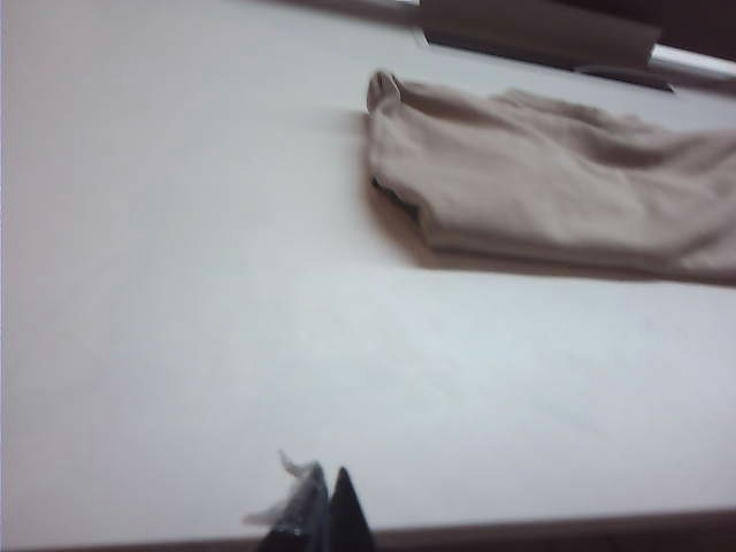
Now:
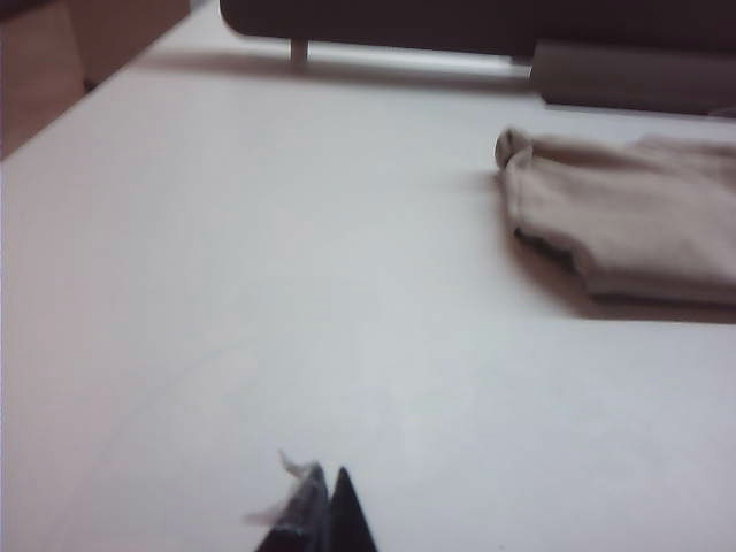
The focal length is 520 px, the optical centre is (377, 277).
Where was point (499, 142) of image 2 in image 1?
[371, 85]
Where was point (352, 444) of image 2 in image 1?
[185, 391]
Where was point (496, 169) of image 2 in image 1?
[366, 111]
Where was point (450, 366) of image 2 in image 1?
[292, 314]
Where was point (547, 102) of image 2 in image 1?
[429, 41]
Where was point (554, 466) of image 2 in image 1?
[373, 406]
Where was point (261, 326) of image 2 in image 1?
[97, 268]
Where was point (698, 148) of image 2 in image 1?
[552, 108]
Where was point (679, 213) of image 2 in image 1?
[518, 174]
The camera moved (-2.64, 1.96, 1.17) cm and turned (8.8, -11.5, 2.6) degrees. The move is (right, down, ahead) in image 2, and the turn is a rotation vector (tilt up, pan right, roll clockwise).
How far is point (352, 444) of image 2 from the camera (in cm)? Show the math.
In image 1: (185, 391)
Lens distortion: small
Corrected for the turn = (185, 391) rotated by (-8.8, 11.5, -2.6) degrees = (298, 477)
Parallax in x = 298 - 352 = -54 px
Pixels from centre = 298 - 377 = -79 px
Depth = (focal length * move right - pixels from centre * move ahead) / parallax = (520 * (-2.64) - (-79) * 1.17) / (-54) = (-1372.8 - (-92.43)) / (-54) = -1280.37 / (-54) = 23.7 cm
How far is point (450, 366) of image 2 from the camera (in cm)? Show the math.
In image 1: (292, 314)
Lens distortion: small
Corrected for the turn = (292, 314) rotated by (-8.8, 11.5, -2.6) degrees = (400, 397)
Parallax in x = 400 - 450 = -50 px
Pixels from centre = 400 - 377 = 23 px
Depth = (focal length * move right - pixels from centre * move ahead) / parallax = (520 * (-2.64) - 23 * 1.17) / (-50) = (-1372.8 - 26.91) / (-50) = -1399.71 / (-50) = 28.0 cm
